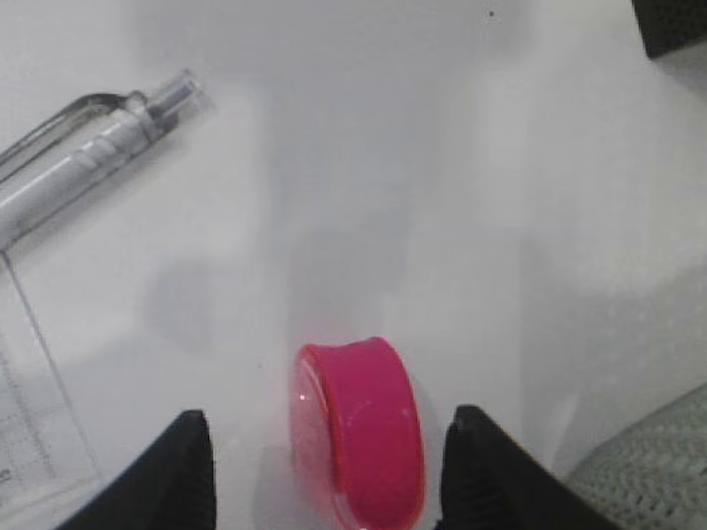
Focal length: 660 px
I'm trying to aim at the pen at column 105, row 129 — tell me the sideways and up/down shift.
A: 44 mm right and 47 mm up
B: 44 mm left and 47 mm down
C: 44 mm right and 47 mm down
D: 44 mm left and 47 mm up
Answer: D
How far do the fingertips need to slide left or right to match up with the pink sharpener at column 354, row 421 (mm)?
Answer: 5 mm right
What forward advance puts the fingertips level with the pen at column 105, row 129?
A: 21 mm
B: 38 mm
Answer: B
